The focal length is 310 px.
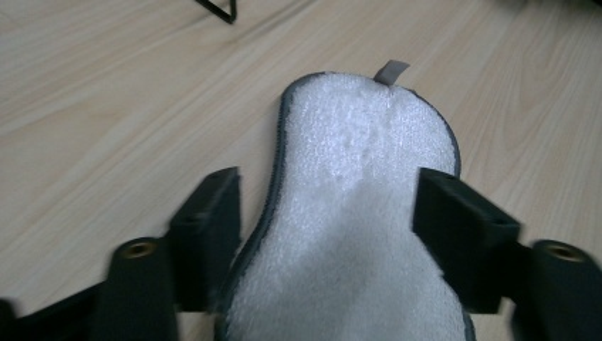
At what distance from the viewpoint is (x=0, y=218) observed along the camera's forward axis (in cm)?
12.0

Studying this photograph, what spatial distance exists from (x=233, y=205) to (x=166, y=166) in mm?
70

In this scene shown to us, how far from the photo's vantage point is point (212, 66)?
0.175m

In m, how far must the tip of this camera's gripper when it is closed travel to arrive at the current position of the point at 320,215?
0.026

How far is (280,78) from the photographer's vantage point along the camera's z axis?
18.0 cm

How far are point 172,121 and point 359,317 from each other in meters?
0.124

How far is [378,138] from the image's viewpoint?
0.523 ft

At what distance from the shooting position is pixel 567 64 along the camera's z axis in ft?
0.785

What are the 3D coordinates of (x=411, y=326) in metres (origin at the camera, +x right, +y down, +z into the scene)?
(0.044, 0.062, 0.122)

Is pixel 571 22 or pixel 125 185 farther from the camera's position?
pixel 571 22

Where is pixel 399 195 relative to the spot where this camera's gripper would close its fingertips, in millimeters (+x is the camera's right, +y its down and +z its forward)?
(36, 4, 28)

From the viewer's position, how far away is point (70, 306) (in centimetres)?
5.8

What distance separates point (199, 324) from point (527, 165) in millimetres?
196

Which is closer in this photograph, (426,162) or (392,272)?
(392,272)

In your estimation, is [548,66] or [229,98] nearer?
[229,98]

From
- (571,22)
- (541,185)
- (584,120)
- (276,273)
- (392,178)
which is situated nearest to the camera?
(276,273)

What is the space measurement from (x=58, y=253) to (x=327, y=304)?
0.106m

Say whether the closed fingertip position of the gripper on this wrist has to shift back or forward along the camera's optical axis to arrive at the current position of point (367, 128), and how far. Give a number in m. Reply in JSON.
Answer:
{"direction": "forward", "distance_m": 0.048}

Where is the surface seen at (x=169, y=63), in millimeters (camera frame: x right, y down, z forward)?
(-73, -60, 170)

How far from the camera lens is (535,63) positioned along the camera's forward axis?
0.233 meters

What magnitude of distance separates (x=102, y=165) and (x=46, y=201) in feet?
0.081

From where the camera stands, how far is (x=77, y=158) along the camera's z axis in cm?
13.6

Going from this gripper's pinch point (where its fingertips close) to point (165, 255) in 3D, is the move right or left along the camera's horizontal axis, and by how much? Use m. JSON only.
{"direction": "left", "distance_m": 0.037}

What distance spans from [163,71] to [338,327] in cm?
15.3

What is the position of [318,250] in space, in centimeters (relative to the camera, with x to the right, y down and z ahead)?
(0.7, 3.3, 12.9)

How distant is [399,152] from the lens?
0.157 metres

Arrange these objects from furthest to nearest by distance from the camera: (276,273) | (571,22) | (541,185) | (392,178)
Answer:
(571,22)
(541,185)
(392,178)
(276,273)
